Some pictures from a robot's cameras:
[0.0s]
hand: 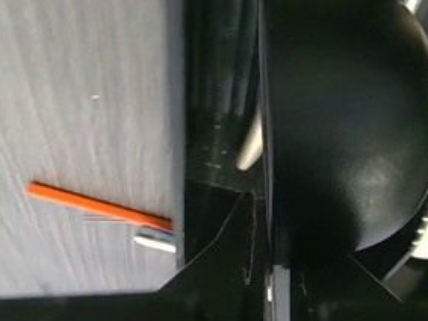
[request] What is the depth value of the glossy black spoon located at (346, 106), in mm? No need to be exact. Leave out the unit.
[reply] 86
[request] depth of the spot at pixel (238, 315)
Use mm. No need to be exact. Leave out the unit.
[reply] 80
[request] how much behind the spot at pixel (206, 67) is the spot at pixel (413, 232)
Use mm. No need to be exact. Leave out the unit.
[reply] 36
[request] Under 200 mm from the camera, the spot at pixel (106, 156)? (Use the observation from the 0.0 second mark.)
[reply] no
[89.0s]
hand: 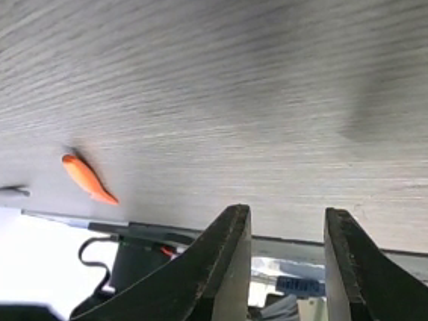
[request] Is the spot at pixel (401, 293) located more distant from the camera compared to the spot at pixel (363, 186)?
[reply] no
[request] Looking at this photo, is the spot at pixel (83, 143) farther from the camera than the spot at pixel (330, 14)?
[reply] yes
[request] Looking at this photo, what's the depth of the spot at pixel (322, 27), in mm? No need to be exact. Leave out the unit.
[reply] 79
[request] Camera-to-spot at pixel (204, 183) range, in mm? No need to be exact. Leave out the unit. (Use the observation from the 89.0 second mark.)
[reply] 242
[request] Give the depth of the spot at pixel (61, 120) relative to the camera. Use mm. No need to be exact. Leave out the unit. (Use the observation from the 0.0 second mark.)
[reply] 277
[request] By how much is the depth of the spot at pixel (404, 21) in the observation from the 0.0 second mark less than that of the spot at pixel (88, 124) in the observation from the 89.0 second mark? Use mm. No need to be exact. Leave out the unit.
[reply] 87
